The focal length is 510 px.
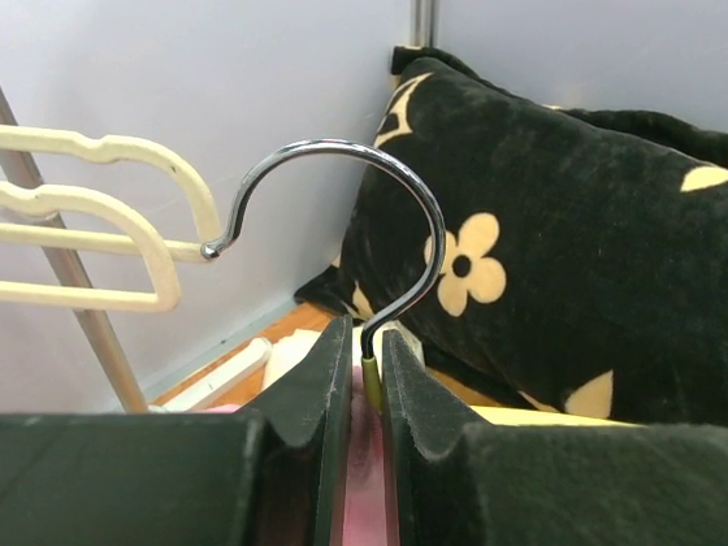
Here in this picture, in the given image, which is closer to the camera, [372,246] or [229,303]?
[372,246]

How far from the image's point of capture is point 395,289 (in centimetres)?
64.0

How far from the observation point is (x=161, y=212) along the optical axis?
0.605m

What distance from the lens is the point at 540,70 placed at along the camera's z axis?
26.20 inches

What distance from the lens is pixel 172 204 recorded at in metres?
0.610

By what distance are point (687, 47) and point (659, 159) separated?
15.4cm

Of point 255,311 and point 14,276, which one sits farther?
point 255,311

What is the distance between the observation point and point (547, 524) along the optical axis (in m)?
0.032

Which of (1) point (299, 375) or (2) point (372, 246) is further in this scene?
(2) point (372, 246)

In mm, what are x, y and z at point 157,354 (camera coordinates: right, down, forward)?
(-282, 111, 697)

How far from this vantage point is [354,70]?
0.713 meters

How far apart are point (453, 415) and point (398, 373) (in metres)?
0.024

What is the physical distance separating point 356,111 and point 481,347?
1.300ft

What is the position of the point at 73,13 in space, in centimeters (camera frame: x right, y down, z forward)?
(-26.2, -23.3, 45.5)

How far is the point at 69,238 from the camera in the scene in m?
0.278

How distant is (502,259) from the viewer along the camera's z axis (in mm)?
520

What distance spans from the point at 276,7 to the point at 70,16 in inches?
8.79

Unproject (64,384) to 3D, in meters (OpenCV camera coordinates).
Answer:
(-0.364, 0.135, 0.615)

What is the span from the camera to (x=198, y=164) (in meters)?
0.611

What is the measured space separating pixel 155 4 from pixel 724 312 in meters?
0.589

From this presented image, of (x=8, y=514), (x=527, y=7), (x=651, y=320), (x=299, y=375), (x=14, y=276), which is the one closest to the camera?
(x=8, y=514)

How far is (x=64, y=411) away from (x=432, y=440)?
27.51 inches

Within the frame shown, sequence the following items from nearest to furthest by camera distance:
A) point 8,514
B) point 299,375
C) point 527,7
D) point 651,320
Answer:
point 8,514 < point 299,375 < point 651,320 < point 527,7
